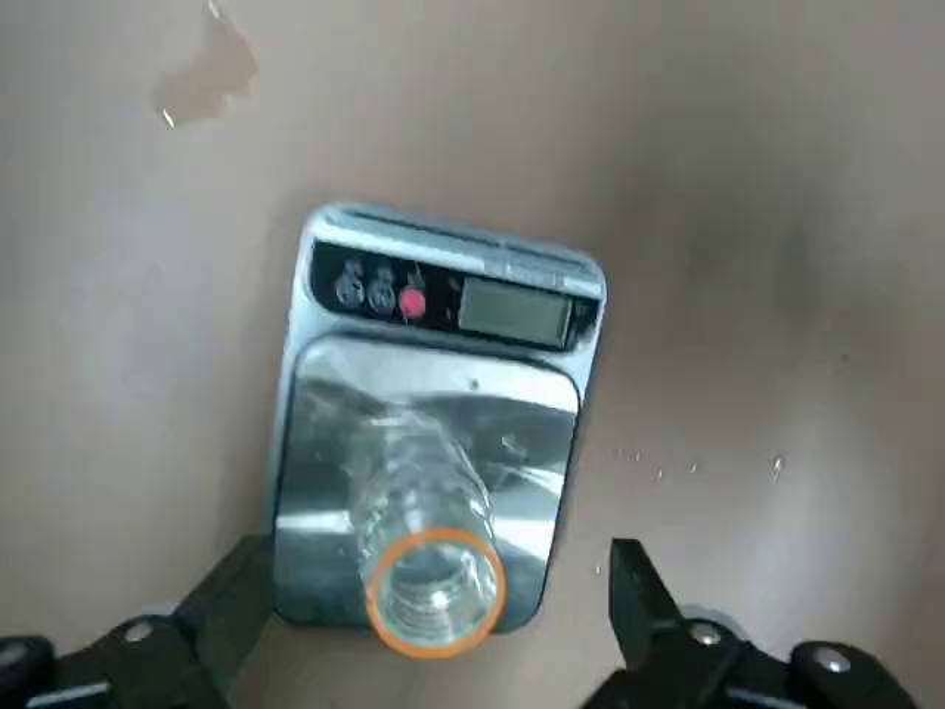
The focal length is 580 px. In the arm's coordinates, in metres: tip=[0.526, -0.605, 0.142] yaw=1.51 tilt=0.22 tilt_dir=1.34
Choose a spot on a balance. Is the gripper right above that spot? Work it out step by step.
Balance: at (461, 325)
Spot straight below the gripper: (406, 430)
Offset right in the image ≈ 0.028 m
Offset up in the image ≈ 0.049 m
Image right, in the arm's axes = (cos(yaw), sin(yaw)) = (cos(1.51), sin(1.51)) = (0.061, 0.998)
Image up, in the arm's axes = (-sin(yaw), cos(yaw)) = (-0.998, 0.061)
Move = offset right × image right + offset up × image up = 0.028 × (0.061, 0.998) + 0.049 × (-0.998, 0.061) = (-0.047, 0.031) m
Target = tip + move = (0.526, -0.605) + (-0.047, 0.031) = (0.479, -0.574) m
Distance to move = √((-0.047)² + 0.031²) = 0.056 m
Lined up (within 0.02 m)? 0.056 ≥ 0.02, so no
